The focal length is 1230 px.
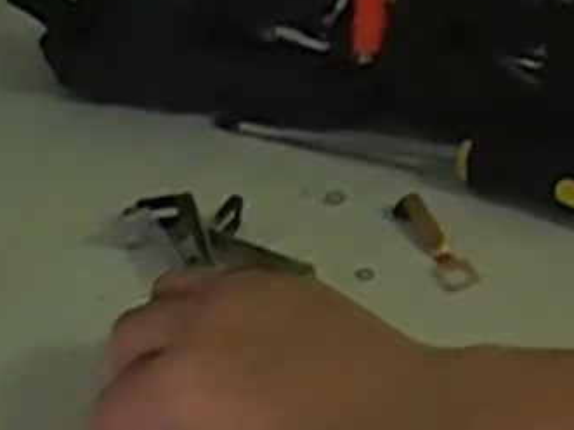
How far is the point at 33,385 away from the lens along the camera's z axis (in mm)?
438

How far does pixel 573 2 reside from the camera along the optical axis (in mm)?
596

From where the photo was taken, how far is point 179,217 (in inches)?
19.54

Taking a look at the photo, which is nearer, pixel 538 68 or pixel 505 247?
pixel 505 247

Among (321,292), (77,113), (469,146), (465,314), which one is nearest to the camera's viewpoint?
(321,292)

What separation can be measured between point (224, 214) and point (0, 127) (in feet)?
0.474

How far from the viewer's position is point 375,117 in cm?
53.8

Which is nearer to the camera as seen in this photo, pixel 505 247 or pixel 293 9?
pixel 505 247

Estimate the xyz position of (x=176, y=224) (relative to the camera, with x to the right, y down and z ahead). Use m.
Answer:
(-0.044, 0.004, 0.497)

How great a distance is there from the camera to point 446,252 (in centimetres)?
47.4

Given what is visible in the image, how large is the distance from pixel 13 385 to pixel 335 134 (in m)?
0.180

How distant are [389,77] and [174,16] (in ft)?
0.400

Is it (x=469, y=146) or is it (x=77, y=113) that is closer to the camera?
(x=469, y=146)

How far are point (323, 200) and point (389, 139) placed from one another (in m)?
0.042

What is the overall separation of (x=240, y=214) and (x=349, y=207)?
0.046m

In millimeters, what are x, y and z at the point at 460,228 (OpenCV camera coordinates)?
(69, 5, 486)

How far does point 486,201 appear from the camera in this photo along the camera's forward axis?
0.495 meters

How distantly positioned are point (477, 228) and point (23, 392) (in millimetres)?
184

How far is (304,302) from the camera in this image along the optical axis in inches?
14.40

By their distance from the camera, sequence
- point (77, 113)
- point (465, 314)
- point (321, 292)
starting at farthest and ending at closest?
point (77, 113) → point (465, 314) → point (321, 292)

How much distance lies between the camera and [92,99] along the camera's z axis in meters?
0.581

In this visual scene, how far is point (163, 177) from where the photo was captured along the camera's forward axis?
52.4 cm

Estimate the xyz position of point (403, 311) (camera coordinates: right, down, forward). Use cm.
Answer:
(4.4, 3.7, 46.4)
